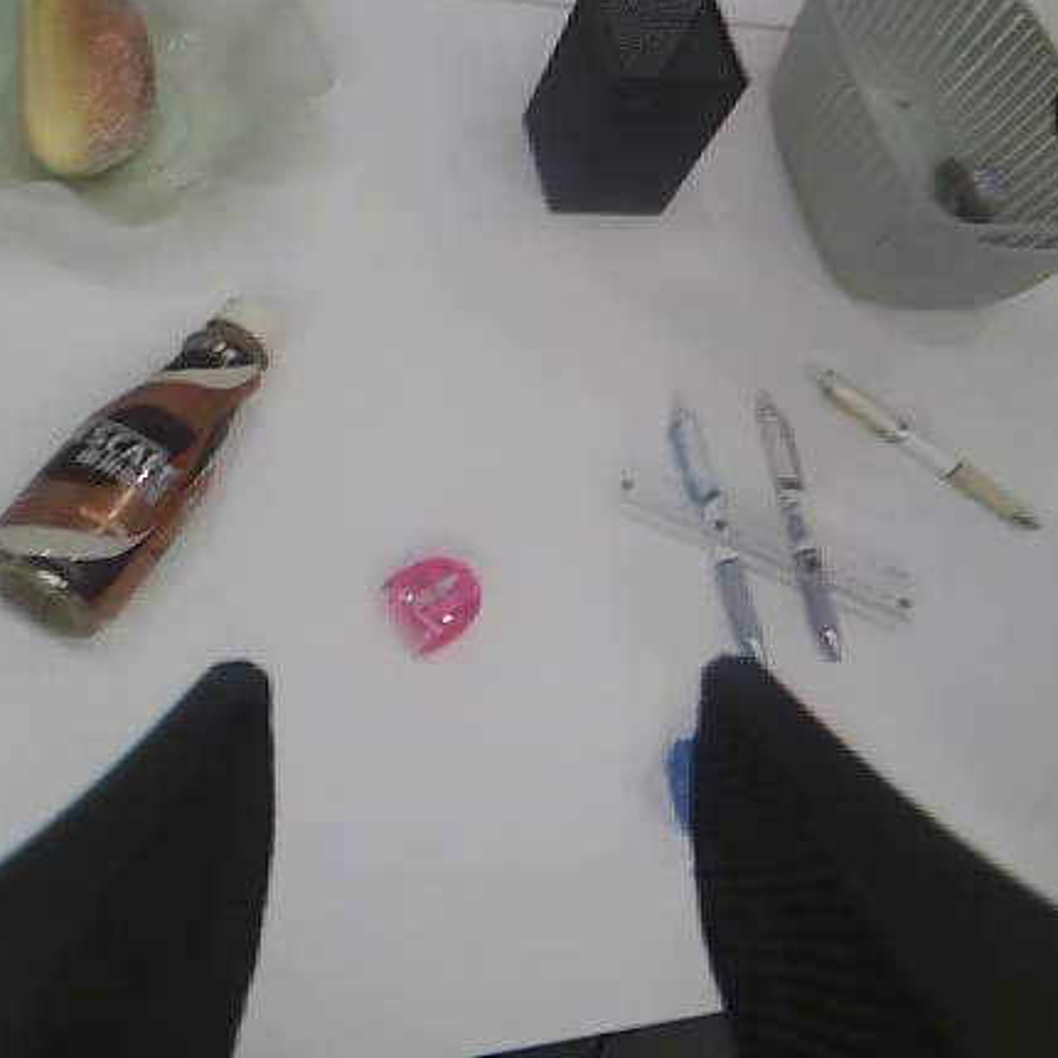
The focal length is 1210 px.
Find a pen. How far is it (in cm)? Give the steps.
Pixel: (864, 407)
Endpoints: (814, 375), (1038, 528)
Span in pixels = √((1038 - 814)² + (528 - 375)²) = 271 px
True span ≈ 14.3 cm
Distance = focal length × true span / span in pixels = 1210 × 14.3 / 271 = 63.8 cm
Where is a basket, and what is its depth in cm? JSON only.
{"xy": [909, 75], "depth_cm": 80.2}
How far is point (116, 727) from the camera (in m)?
0.476
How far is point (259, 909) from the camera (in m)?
0.111
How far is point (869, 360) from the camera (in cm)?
68.7
